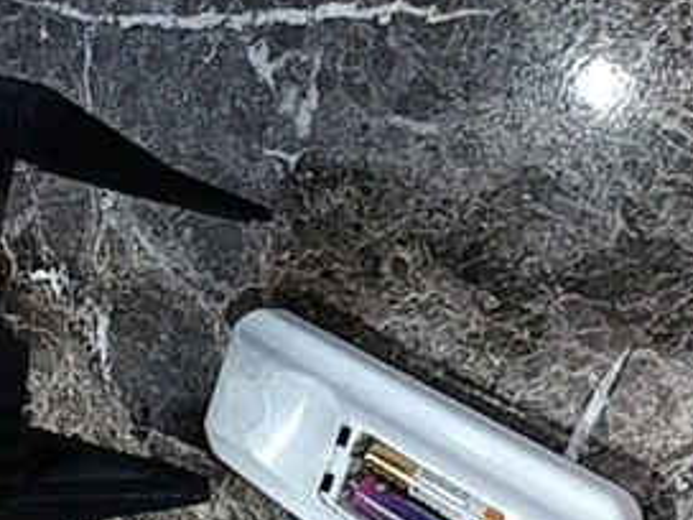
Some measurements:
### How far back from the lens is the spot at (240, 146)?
roughly 28.4 centimeters

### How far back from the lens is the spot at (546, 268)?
roughly 21.1 centimeters

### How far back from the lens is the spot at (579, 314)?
roughly 20.5 centimeters

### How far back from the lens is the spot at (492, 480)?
roughly 19.4 centimeters

